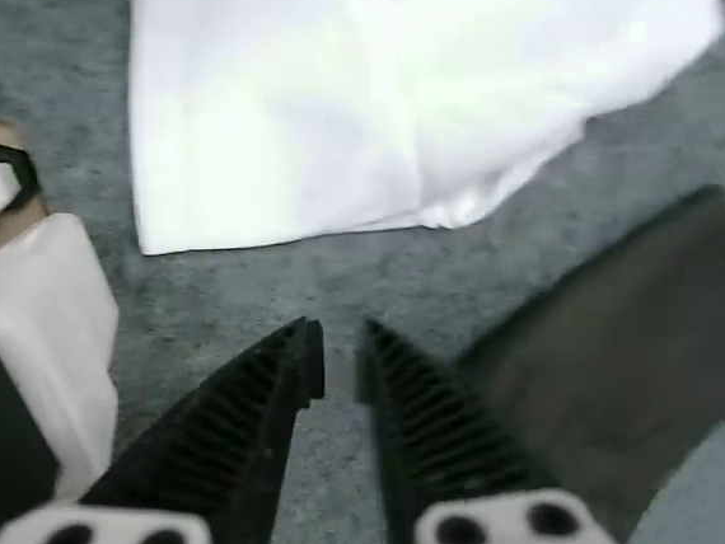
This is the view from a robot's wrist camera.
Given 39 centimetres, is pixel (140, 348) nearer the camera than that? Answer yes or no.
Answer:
yes
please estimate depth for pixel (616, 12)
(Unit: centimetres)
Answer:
The depth is 22.7 centimetres.
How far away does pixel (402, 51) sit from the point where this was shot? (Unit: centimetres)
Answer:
21.0 centimetres.
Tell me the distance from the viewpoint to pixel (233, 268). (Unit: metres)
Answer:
It's roughly 0.226 metres from the lens.
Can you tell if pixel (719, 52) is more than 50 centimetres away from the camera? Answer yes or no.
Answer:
no
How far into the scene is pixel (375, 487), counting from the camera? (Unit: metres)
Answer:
Its depth is about 0.305 metres.
